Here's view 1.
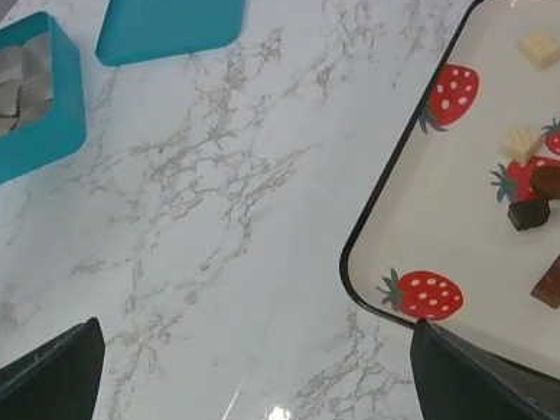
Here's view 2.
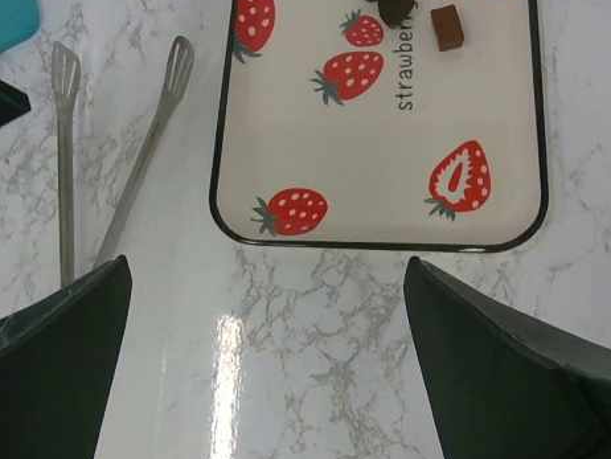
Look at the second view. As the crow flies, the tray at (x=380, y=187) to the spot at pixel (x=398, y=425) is 18.2 centimetres.
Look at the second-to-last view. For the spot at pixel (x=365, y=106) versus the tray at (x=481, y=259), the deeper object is the spot at pixel (x=365, y=106).
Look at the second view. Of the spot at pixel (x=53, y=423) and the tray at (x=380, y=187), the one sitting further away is the tray at (x=380, y=187).
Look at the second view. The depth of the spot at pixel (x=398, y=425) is 39.0 centimetres.
